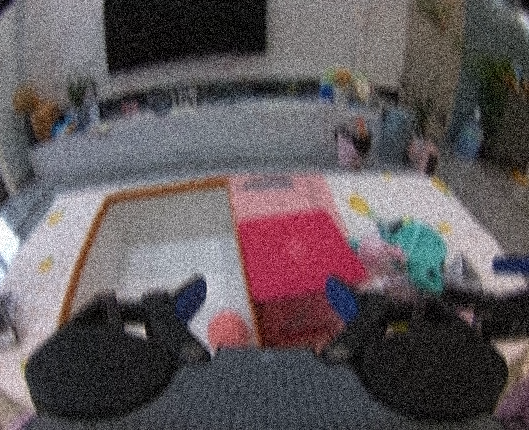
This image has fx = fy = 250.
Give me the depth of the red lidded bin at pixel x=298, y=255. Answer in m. 0.243 m
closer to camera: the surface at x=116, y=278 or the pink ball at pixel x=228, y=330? The pink ball at pixel x=228, y=330
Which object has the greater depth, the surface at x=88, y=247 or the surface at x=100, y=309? The surface at x=88, y=247
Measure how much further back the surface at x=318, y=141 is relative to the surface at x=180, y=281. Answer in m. 1.316 m
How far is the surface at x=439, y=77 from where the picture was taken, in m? 1.554 m
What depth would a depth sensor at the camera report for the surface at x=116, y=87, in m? 1.418 m
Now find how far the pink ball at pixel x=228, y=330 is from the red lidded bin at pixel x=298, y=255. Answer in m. 0.110 m
